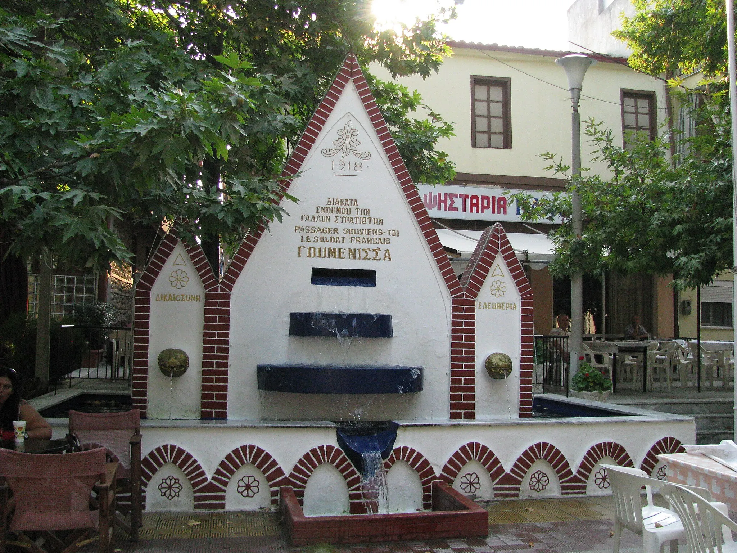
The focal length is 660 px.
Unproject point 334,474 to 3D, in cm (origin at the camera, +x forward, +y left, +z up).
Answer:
(640, 33, -191)

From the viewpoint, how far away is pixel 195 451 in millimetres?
6289

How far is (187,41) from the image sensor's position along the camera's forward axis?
10.1 meters

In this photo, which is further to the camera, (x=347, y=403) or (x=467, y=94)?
(x=467, y=94)

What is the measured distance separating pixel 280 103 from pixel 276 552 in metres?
4.91

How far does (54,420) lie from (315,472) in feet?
8.28

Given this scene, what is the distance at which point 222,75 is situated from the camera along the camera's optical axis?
6.02 metres

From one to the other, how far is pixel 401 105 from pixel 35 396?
7.52 m

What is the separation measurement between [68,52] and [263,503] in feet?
15.1

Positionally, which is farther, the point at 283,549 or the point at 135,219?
the point at 135,219

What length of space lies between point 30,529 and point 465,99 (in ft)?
50.8

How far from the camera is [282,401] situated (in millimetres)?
7531

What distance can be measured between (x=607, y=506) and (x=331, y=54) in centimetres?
725

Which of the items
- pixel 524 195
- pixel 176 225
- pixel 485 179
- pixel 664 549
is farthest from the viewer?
pixel 485 179

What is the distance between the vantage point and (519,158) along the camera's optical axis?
692 inches

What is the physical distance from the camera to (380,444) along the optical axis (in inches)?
261

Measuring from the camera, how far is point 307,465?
6.39m

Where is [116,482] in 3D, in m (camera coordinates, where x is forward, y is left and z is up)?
(5.25, 2.00, -1.64)

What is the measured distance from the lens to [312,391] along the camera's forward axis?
7047 mm

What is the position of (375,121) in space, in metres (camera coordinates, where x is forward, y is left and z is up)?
(8.19, -0.08, 1.91)

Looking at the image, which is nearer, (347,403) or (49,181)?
(49,181)

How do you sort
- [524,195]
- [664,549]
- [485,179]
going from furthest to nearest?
[485,179] > [524,195] > [664,549]

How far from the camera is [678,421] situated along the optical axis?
288 inches
